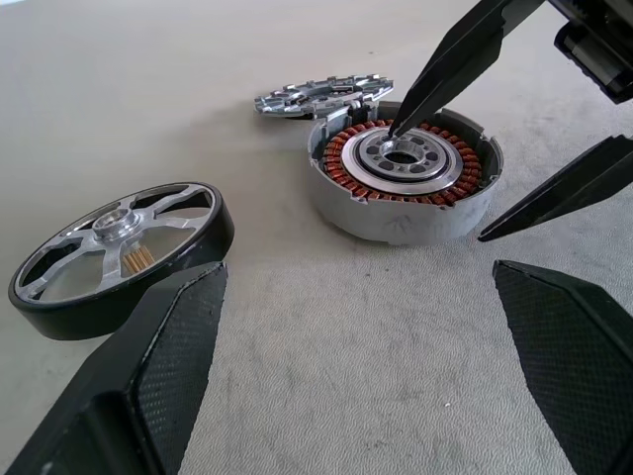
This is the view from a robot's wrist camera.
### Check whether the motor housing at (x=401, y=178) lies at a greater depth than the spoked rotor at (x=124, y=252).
Yes.

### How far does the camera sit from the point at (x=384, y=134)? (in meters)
Estimated at 0.211 meters.

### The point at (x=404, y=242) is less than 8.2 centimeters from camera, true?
No.

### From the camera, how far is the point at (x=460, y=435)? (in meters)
Around 0.122 meters.

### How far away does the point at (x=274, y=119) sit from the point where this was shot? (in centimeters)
Roughly 25.5 centimeters from the viewpoint.

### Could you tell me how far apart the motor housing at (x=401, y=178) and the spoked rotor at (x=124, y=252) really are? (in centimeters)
They're about 12.4 centimeters apart.

